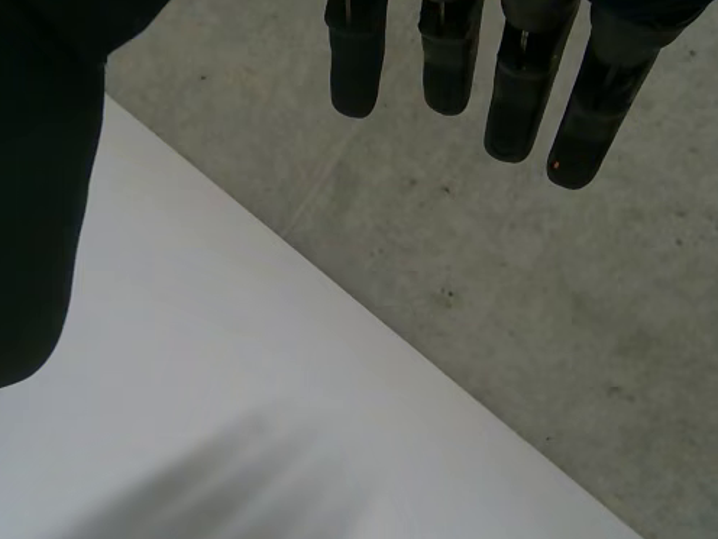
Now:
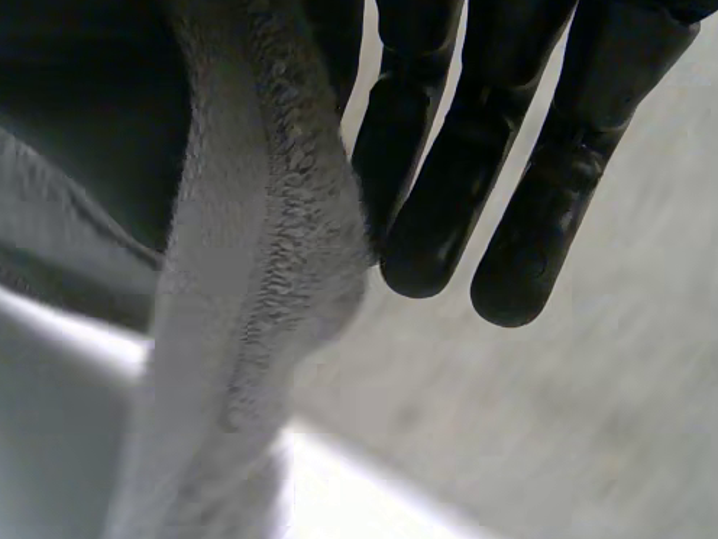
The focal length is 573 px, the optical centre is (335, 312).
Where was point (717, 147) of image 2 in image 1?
out of view
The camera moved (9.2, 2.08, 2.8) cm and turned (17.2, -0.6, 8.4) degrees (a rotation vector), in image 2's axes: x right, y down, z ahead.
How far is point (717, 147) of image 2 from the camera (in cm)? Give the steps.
Same point in image 1: out of view, so can't triangulate
Depth ≈ 45.8 cm
